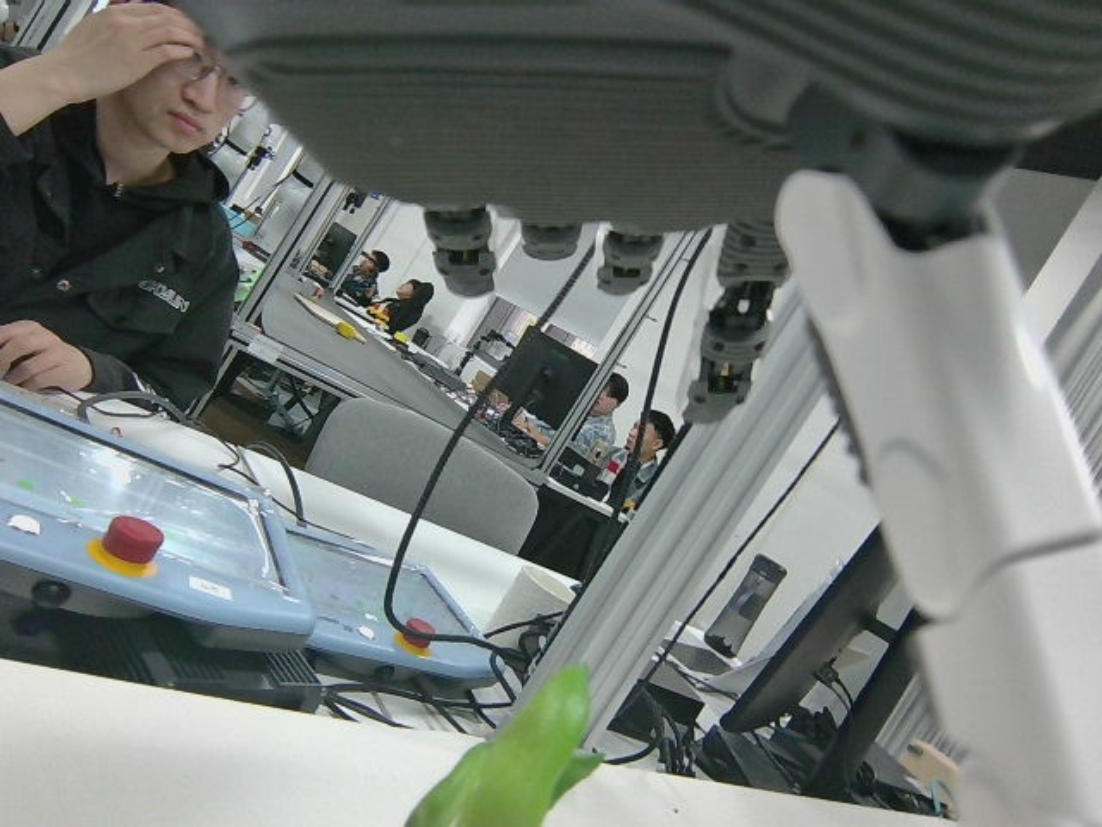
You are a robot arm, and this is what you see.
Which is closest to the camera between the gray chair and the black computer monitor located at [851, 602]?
Depth-wise, of the gray chair and the black computer monitor located at [851, 602], the nearer is the black computer monitor.
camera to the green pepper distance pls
Measured from the camera, the green pepper is 8.2 inches away.
